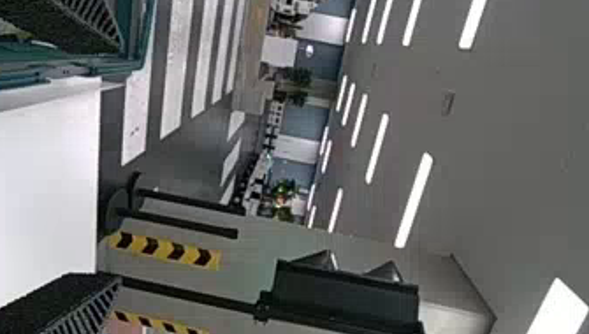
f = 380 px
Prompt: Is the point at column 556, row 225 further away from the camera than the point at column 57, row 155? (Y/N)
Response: Y

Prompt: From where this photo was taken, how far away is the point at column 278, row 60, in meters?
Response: around 8.87 metres

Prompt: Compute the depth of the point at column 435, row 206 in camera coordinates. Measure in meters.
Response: around 3.97 metres

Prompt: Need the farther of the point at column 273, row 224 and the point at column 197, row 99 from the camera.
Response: the point at column 197, row 99

